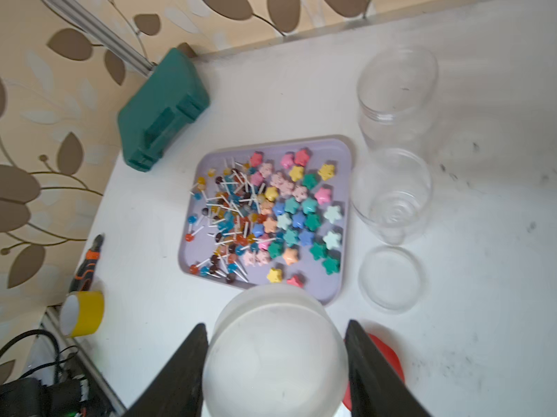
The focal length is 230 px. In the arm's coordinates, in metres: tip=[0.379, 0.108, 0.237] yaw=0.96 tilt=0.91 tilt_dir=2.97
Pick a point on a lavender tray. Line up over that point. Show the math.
Lavender tray: at (328, 151)
Spot straight below the gripper: (272, 337)
Gap right in the picture ~ -0.022 m (measured parallel to the ground, though from here the point appears right of the landing spot)
Gap up in the picture ~ 0.203 m
Picture right, in the arm's axes = (cos(yaw), sin(yaw)) = (cos(0.96), sin(0.96)) = (0.574, 0.819)
Picture up, in the arm's axes = (-sin(yaw), cos(yaw)) = (-0.819, 0.574)
Move = gap right * picture right + gap up * picture up = -0.022 * (0.574, 0.819) + 0.203 * (-0.819, 0.574) = (-0.179, 0.099) m
New position = tip + move = (0.379, 0.108) + (-0.179, 0.099) = (0.200, 0.207) m
Distance to move = sqrt((-0.179)**2 + 0.099**2) = 0.205 m
Lined up before moving (within 0.02 m)? 0.205 >= 0.02, so no
